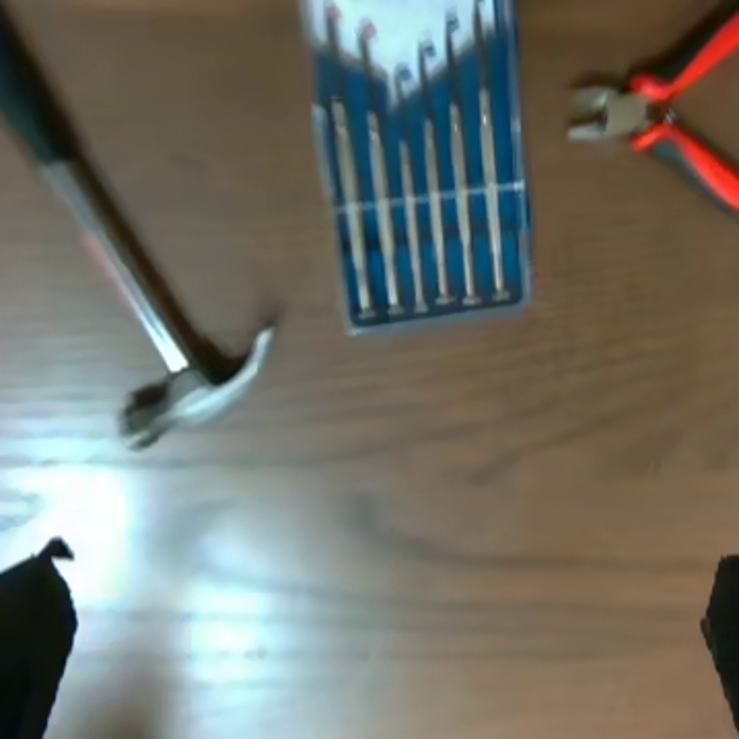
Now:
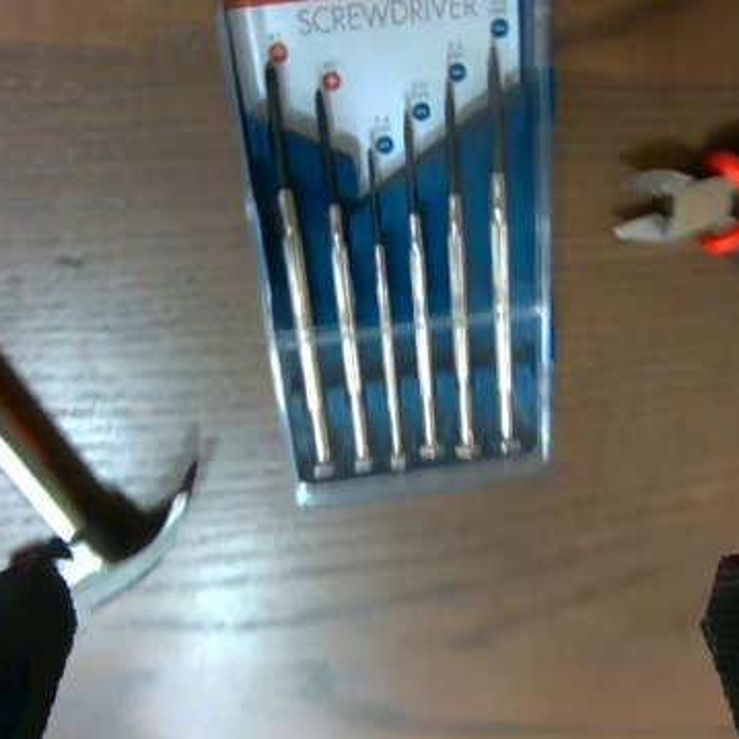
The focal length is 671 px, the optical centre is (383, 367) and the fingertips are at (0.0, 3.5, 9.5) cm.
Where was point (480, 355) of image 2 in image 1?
[477, 224]
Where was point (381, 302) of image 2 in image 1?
[405, 183]
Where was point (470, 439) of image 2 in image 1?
[472, 292]
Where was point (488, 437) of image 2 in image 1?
[486, 290]
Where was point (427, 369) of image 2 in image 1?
[439, 235]
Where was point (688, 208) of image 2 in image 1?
[617, 115]
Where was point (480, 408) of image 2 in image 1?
[479, 267]
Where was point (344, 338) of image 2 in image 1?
[380, 210]
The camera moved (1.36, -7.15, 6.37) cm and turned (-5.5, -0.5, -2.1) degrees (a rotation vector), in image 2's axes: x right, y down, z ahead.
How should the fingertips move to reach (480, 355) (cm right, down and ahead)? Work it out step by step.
In image 1: (477, 224)
Lens distortion: small
With the camera's turn undone = (477, 224) rotated by (5.5, 0.5, 2.1) degrees = (492, 159)
Shift in y = 159 - 355 = -196 px
Pixels from centre = 159 - 367 = -208 px
Depth = (focal length * move down - pixels from centre * move ahead) / shift = (671 * (-7.15) - (-208) * 6.37) / (-196) = (-4797.65 - (-1324.96)) / (-196) = -3472.69 / (-196) = 17.7 cm
Right of the camera = (x - centre x) * depth / focal length = (480 - 383) * 17.7 / 671 = 2.6 cm
Down from the camera = (y - centre y) * depth / focal length = (355 - 367) * 17.7 / 671 = -0.3 cm
Offset = (right, down, depth) - fingertips = (2.6, -0.3, 17.7) - (0.0, 3.5, 9.5) = (2.6, -3.8, 8.2) cm
Between the fingers? no
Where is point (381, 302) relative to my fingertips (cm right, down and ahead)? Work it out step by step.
In image 1: (405, 183)
Lens distortion: small
With the camera's turn undone = (405, 183) rotated by (5.5, 0.5, 2.1) degrees = (420, 113)
Shift in y = 113 - 302 = -189 px
Pixels from centre = 113 - 367 = -254 px
Depth = (focal length * move down - pixels from centre * move ahead) / shift = (671 * (-7.15) - (-254) * 6.37) / (-189) = (-4797.65 - (-1617.98)) / (-189) = -3179.67 / (-189) = 16.8 cm
Right of the camera = (x - centre x) * depth / focal length = (381 - 383) * 16.8 / 671 = -0.1 cm
Down from the camera = (y - centre y) * depth / focal length = (302 - 367) * 16.8 / 671 = -1.6 cm
Offset = (right, down, depth) - fingertips = (-0.1, -1.6, 16.8) - (0.0, 3.5, 9.5) = (-0.1, -5.1, 7.3) cm
Between the fingers? no
